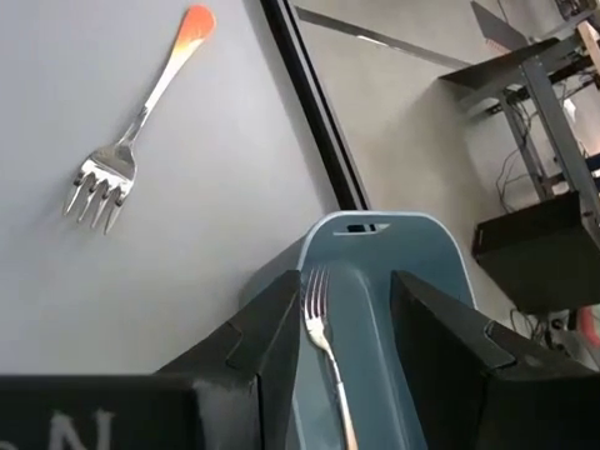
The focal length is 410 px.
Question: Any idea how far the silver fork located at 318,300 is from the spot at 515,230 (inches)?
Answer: Roughly 82.1 inches.

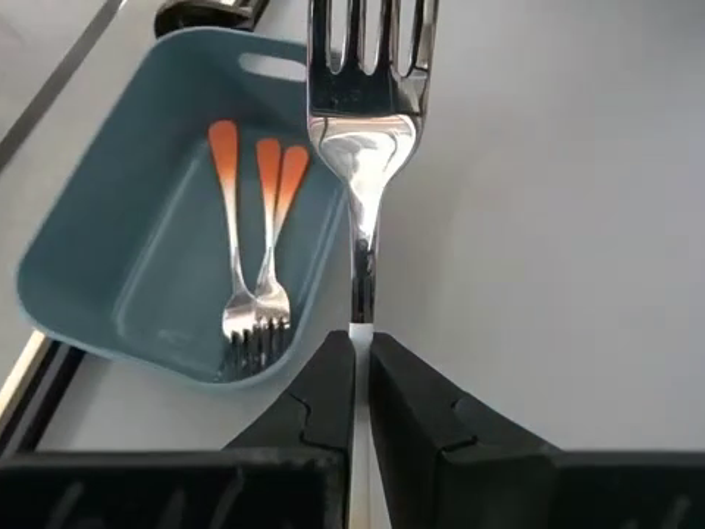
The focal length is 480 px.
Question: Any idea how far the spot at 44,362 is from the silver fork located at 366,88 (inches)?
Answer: Roughly 10.3 inches.

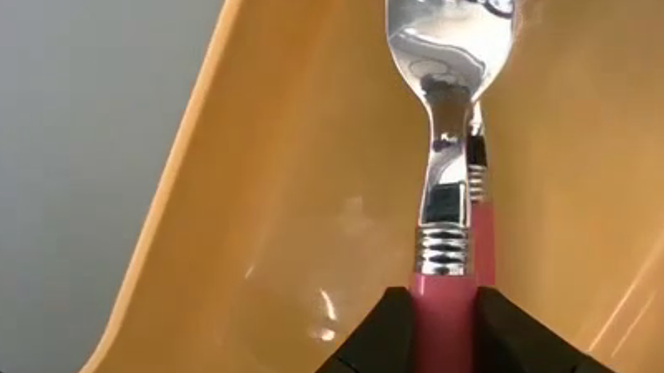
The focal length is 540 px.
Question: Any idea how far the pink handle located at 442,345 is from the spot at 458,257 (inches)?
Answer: Roughly 0.6 inches.

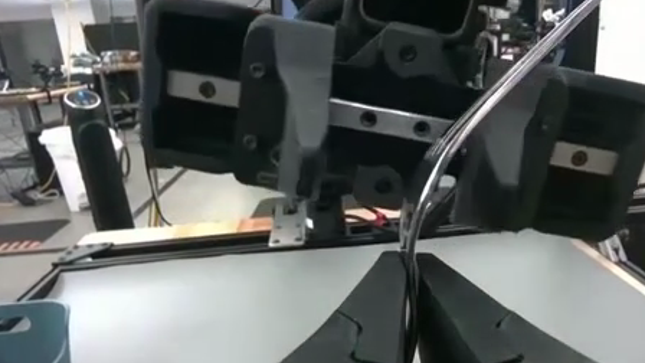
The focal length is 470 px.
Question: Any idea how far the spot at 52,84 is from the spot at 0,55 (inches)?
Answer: Roughly 18.3 inches.

